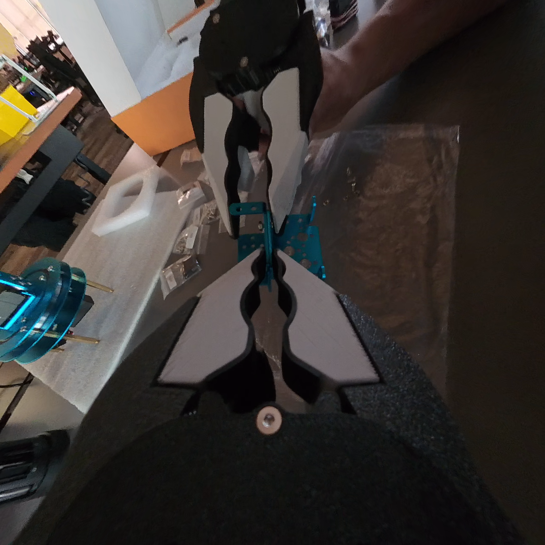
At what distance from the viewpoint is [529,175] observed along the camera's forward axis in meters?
0.176

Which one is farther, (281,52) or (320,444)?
(281,52)

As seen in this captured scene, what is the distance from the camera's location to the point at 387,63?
24.6 cm

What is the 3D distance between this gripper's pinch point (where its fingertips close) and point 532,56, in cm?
32.0

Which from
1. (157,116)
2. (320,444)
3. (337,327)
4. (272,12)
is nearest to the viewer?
(320,444)

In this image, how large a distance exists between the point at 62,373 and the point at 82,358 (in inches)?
1.29

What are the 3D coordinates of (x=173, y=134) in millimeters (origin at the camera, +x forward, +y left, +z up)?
(423, 184, 256)

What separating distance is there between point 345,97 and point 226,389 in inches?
10.67

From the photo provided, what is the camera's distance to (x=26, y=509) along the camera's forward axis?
0.231 metres

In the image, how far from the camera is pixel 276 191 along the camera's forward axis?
0.481 ft

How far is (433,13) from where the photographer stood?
0.773 feet

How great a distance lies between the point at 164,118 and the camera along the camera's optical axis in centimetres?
39.8

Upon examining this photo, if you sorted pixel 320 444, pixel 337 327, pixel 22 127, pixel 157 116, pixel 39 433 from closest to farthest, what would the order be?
pixel 320 444 < pixel 337 327 < pixel 39 433 < pixel 157 116 < pixel 22 127

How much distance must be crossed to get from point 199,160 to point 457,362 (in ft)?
1.389

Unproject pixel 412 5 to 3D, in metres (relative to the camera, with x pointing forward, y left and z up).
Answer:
(0.229, -0.141, 0.267)

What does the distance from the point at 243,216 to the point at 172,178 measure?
0.208 metres

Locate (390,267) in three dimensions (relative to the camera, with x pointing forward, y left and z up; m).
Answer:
(0.188, -0.097, 0.004)

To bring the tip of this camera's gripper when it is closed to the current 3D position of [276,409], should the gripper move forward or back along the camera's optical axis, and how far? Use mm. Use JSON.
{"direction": "back", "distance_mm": 97}

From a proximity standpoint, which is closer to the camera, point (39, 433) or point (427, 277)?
point (427, 277)

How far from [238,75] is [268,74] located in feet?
0.068

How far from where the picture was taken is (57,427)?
0.861 feet

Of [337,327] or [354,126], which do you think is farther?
[354,126]

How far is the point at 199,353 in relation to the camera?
7.1 centimetres

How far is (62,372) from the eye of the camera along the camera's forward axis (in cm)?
29.3

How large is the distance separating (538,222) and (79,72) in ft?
12.976

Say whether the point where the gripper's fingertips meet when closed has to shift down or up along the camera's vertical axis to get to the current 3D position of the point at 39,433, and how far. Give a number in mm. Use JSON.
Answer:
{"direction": "down", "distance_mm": 204}

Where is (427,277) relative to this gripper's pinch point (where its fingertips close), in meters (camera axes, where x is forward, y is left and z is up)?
(0.022, -0.118, -0.018)
